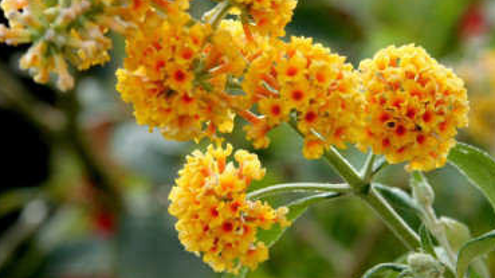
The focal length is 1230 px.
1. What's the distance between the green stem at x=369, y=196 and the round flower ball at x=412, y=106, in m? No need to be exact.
In the real scene, the green stem at x=369, y=196 and the round flower ball at x=412, y=106 are separated by 0.02 m, point to point.
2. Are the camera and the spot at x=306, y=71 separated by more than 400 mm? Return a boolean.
False
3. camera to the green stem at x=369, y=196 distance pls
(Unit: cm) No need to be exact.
The green stem at x=369, y=196 sits 25 cm from the camera.
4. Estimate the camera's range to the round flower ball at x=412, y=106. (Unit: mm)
The camera sees the round flower ball at x=412, y=106 at a depth of 245 mm.
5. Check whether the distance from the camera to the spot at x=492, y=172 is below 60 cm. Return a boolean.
True
